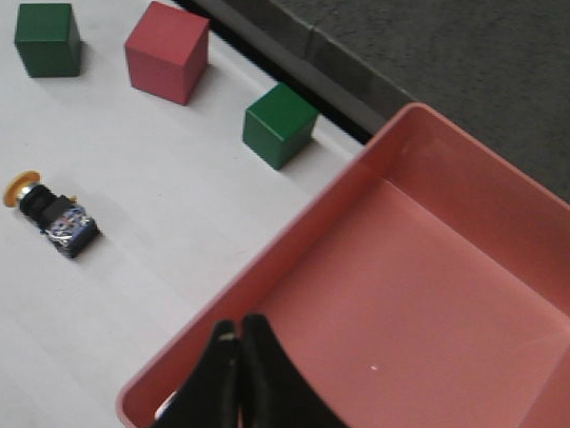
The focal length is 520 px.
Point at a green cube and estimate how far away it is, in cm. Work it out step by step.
Pixel: (46, 33)
Edges: (15, 40), (79, 40)
Size in pixels = 79 - 15 = 64 px
Actual size ≈ 6.1 cm
Depth = focal length × actual size / size in pixels = 520 × 6.1 / 64 = 49.6 cm
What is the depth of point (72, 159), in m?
0.488
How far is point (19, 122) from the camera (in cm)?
50.0
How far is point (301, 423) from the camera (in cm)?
7.3
